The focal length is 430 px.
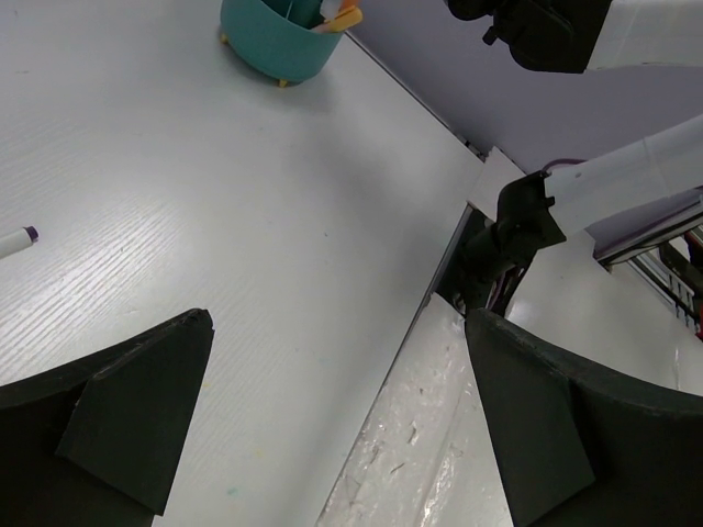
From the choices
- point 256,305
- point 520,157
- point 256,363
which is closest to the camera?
point 256,363

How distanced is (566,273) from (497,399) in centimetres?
68.5

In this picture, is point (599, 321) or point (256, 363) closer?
point (256, 363)

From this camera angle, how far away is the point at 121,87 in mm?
440

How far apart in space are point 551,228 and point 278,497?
0.392 metres

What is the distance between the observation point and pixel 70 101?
0.404 m

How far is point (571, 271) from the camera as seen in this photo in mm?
739

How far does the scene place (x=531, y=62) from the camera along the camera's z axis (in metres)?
0.345

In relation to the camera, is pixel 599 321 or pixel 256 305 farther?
pixel 599 321

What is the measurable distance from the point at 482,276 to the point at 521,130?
33.1 centimetres

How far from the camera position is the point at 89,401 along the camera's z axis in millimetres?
83

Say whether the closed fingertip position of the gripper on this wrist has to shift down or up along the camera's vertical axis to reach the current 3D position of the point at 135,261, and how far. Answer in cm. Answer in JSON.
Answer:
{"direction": "up", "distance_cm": 2.3}

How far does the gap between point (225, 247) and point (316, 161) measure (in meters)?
0.183

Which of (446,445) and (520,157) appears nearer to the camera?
(446,445)

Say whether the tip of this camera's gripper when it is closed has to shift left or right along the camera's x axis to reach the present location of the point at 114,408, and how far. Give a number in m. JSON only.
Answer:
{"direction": "left", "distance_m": 0.046}

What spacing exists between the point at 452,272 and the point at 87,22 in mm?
506

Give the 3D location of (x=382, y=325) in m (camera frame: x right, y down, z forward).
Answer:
(0.031, 0.062, 0.477)

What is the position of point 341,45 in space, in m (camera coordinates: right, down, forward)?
(-0.022, -0.362, 0.690)

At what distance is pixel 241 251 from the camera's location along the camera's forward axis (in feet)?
1.400

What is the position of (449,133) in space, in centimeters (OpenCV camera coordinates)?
(16.4, -23.5, 73.9)

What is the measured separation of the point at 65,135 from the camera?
0.386 m

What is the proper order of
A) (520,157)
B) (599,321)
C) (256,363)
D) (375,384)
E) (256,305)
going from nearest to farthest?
(256,363) < (256,305) < (375,384) < (599,321) < (520,157)

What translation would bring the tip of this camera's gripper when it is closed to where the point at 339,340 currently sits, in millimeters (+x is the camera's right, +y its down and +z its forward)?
(-9, 57, 291)

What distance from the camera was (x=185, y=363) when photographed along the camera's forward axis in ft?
0.420

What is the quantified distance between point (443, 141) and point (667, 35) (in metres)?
0.404

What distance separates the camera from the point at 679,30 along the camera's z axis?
32.1 centimetres

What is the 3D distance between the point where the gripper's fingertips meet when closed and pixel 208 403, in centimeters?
24.7
